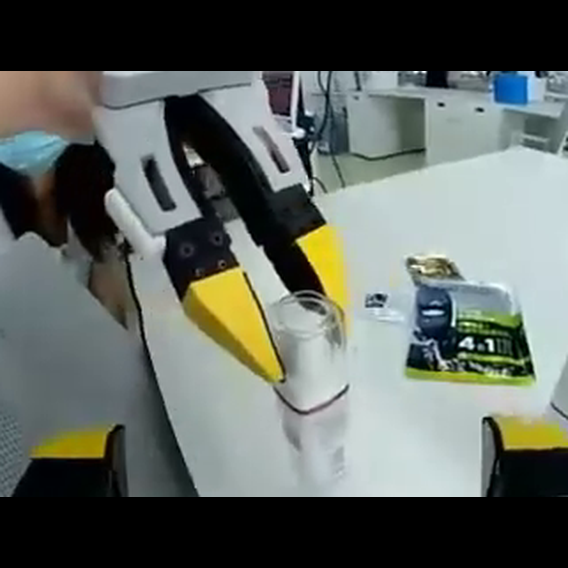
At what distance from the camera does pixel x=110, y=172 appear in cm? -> 13.2 centimetres
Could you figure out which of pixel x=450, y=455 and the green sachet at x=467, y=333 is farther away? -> The green sachet at x=467, y=333
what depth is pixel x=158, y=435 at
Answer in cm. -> 28.7 centimetres
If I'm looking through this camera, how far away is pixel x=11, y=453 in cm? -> 16.1 centimetres
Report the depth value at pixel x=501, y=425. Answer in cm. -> 9.4 centimetres
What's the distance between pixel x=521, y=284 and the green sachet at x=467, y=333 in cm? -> 12.9 centimetres
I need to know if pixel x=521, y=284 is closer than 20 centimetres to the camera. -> No
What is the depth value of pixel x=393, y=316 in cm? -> 37.4 centimetres
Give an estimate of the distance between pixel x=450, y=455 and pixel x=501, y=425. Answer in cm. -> 16.1 centimetres
